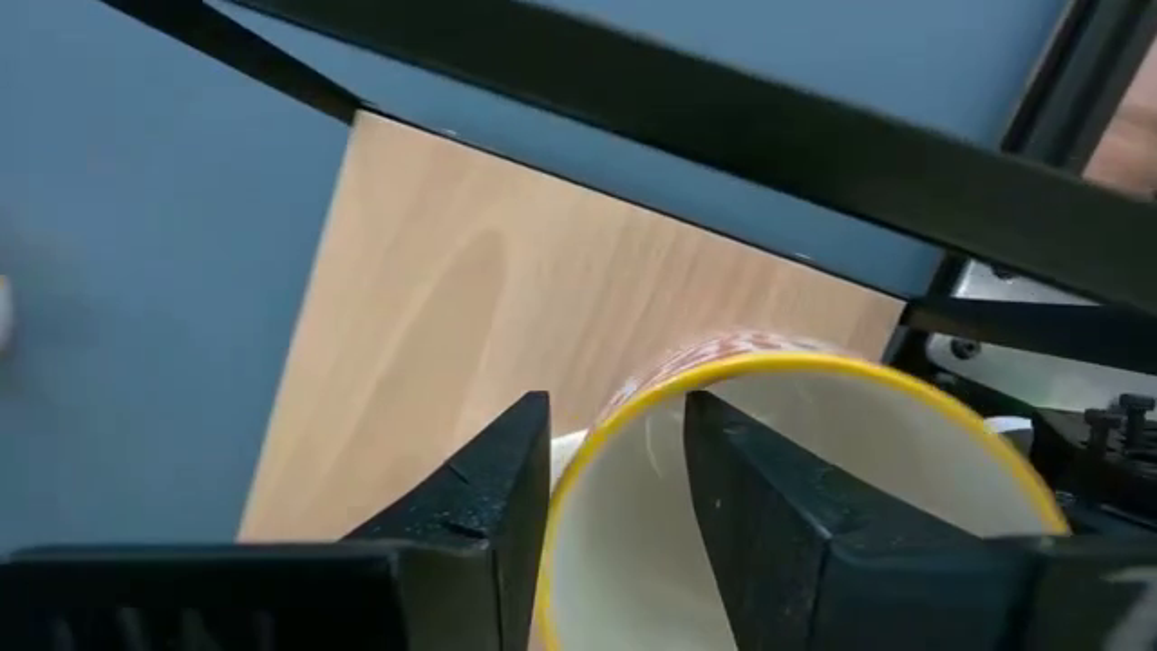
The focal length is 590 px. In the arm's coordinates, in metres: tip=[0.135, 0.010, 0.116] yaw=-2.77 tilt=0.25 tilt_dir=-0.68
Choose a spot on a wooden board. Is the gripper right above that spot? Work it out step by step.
Wooden board: pixel (503, 286)
Spot straight below the gripper: (641, 342)
Error right in the image ≈ -0.046 m
Error up in the image ≈ 0.018 m
Image right, in the arm's axes = (cos(yaw), sin(yaw)) = (cos(-2.77), sin(-2.77)) = (-0.932, -0.363)
Image up, in the arm's axes = (-sin(yaw), cos(yaw)) = (0.363, -0.932)
Move = error right × image right + error up × image up = -0.046 × (-0.932, -0.363) + 0.018 × (0.363, -0.932) = (0.049, 0.000) m
Target = tip + move = (0.135, 0.010) + (0.049, 0.000) = (0.184, 0.010) m
Distance to move = √(0.049² + 0.000²) = 0.049 m
Lined up (within 0.02 m)? 0.049 ≥ 0.02, so no
